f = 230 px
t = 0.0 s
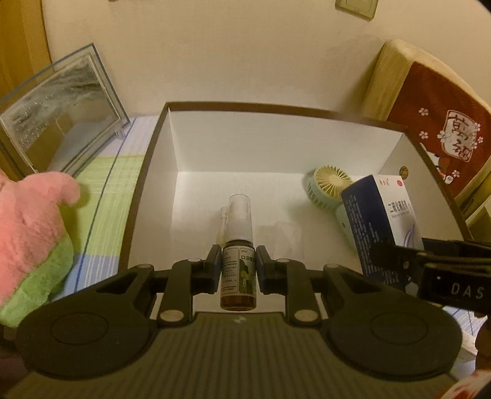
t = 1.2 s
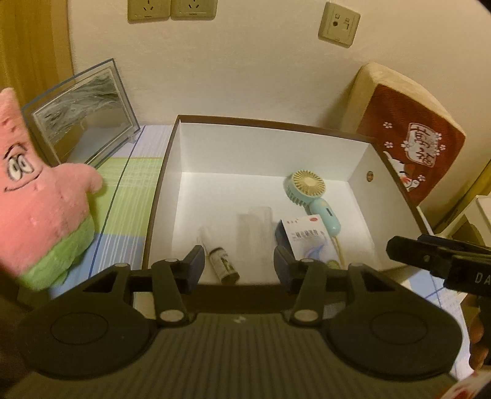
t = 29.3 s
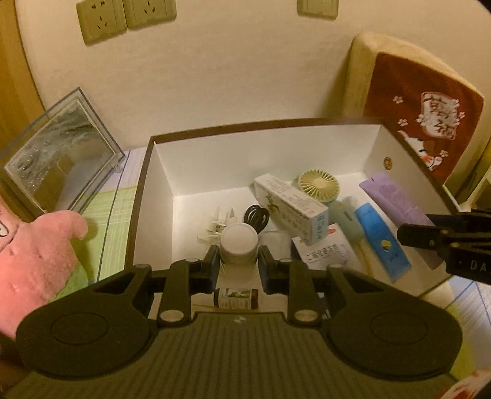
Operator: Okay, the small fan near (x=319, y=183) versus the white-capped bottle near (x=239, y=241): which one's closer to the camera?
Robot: The white-capped bottle
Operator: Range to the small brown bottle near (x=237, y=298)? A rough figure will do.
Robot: 0.22 metres
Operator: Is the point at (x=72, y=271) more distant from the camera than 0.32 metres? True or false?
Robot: False
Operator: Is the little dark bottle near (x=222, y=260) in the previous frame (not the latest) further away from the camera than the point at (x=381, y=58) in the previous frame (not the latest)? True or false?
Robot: False
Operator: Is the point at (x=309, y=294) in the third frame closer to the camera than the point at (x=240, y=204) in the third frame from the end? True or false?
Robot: True
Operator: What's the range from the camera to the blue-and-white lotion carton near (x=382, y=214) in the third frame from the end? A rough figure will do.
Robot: 0.15 metres
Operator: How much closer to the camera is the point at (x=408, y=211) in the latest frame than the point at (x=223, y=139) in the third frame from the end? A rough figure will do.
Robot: 0.12 metres
